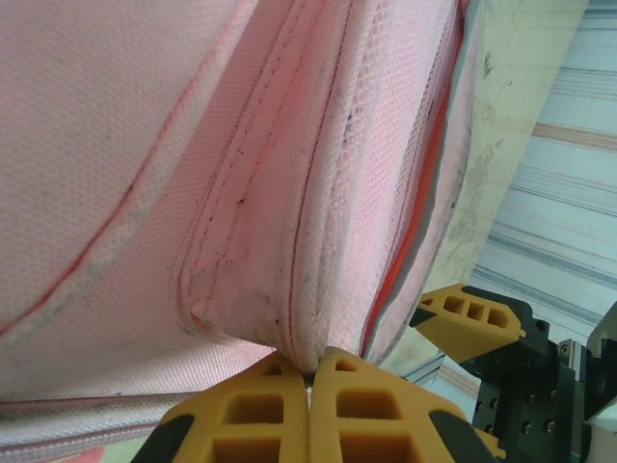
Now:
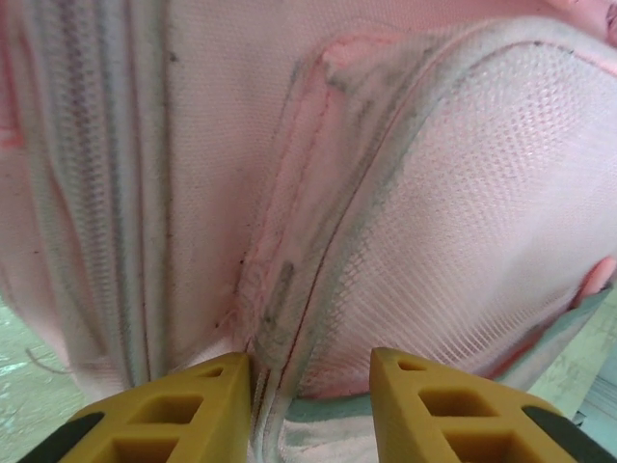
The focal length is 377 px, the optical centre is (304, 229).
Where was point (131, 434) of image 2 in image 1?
on the gripper
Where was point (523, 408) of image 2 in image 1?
on the gripper
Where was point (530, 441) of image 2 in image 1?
on the gripper
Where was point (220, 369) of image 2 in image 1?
on the gripper
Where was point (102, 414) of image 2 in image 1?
on the gripper
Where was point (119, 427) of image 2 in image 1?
on the gripper
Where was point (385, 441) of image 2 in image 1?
on the gripper
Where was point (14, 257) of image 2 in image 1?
out of view
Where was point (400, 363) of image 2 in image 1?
on the gripper
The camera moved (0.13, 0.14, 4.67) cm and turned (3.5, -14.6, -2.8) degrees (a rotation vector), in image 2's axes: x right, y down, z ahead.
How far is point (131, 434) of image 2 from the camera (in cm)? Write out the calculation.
Match in image 1: it moves with the camera, so can't triangulate
Depth ≈ 5.9 cm
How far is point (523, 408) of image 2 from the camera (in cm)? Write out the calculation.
Match in image 1: it moves with the camera, so can't triangulate
Depth ≈ 6.3 cm
